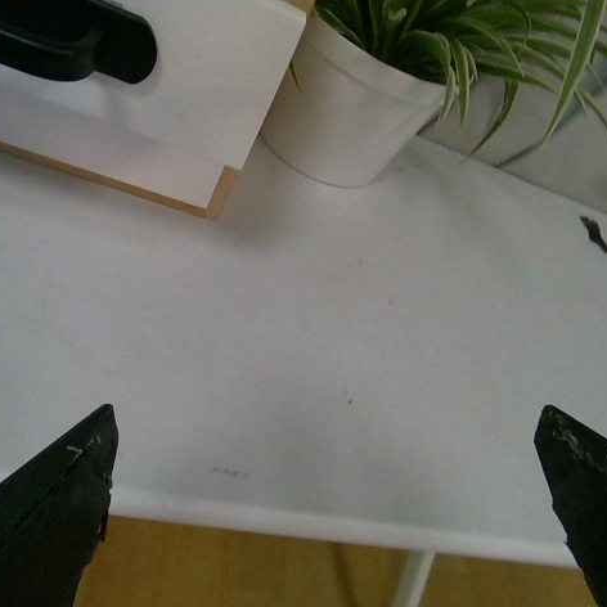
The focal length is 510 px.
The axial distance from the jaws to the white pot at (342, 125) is 37.8 centimeters.
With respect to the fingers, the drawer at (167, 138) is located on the left.
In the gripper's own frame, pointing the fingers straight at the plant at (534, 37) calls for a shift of 19.6 centimeters to the right and 5.2 centimeters up.
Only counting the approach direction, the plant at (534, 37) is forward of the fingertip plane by 37.9 centimeters.
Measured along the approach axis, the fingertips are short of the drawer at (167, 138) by 17.8 centimeters.
